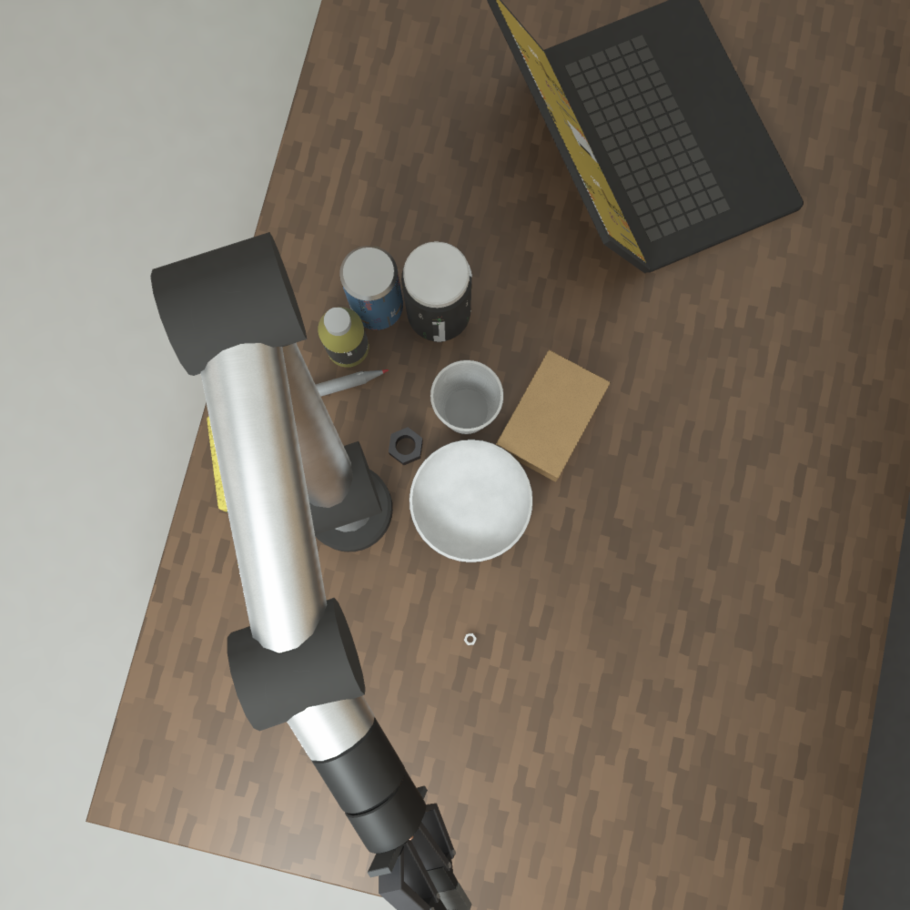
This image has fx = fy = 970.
Find out if the laptop at column 655, row 132 is farther than 20 in from the camera

yep

Find out if the spot at column 389, row 721 is farther than 20 in from the camera

yep

Find out if the can at column 372, row 287 is farther than 90 in from the camera

nope

Find out if the box at column 552, row 415 is farther than 70 in from the camera

nope

